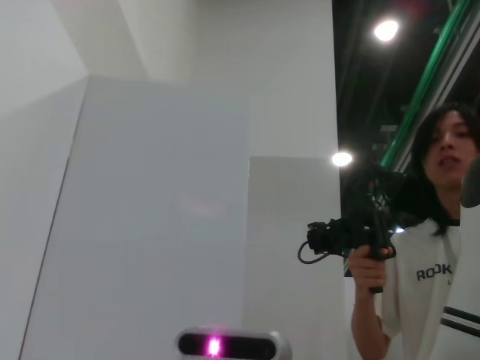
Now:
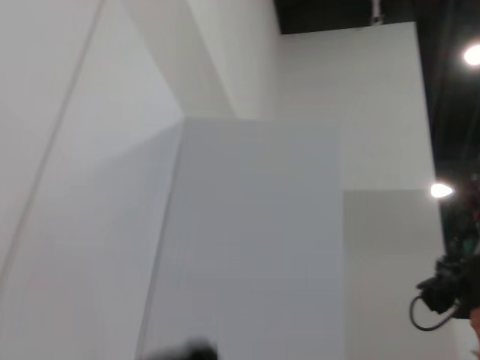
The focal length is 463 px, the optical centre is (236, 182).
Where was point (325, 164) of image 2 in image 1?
[233, 132]
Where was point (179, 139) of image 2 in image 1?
[81, 97]
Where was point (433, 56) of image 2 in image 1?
[346, 28]
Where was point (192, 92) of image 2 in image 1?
[98, 45]
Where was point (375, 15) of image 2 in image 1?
out of view
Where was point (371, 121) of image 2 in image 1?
[283, 89]
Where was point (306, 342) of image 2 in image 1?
[204, 307]
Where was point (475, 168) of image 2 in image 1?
[375, 140]
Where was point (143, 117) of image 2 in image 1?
[38, 70]
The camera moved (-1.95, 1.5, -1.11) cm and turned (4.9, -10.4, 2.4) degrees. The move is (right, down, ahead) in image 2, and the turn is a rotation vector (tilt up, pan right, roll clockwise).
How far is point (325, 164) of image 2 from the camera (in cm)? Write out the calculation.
In image 1: (233, 132)
Lens distortion: small
Corrected for the turn = (233, 132) rotated by (-4.9, 10.4, -2.4) degrees = (316, 170)
Parallax in x = 316 - 325 = -9 px, too small to triangulate
Estimated depth: about 104.8 cm
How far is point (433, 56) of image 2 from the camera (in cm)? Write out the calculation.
In image 1: (346, 28)
Lens distortion: small
Corrected for the turn = (346, 28) rotated by (-4.9, 10.4, -2.4) degrees = (430, 57)
Parallax in x = 430 - 433 = -3 px, too small to triangulate
Estimated depth: about 359.8 cm
